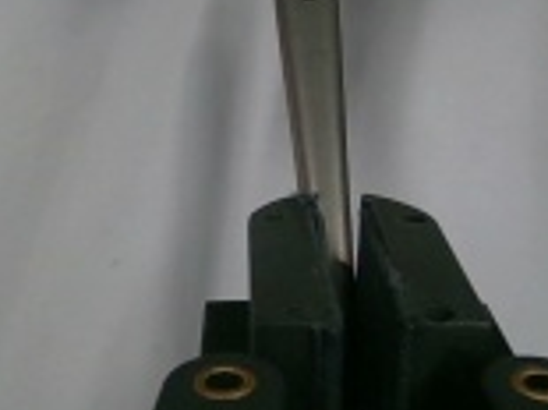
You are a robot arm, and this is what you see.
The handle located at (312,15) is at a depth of 12.7 centimetres.
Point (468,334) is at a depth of 7.4 centimetres.
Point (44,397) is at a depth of 14.8 centimetres.
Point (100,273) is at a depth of 16.3 centimetres.
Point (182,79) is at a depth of 19.5 centimetres.
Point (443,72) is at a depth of 20.3 centimetres.
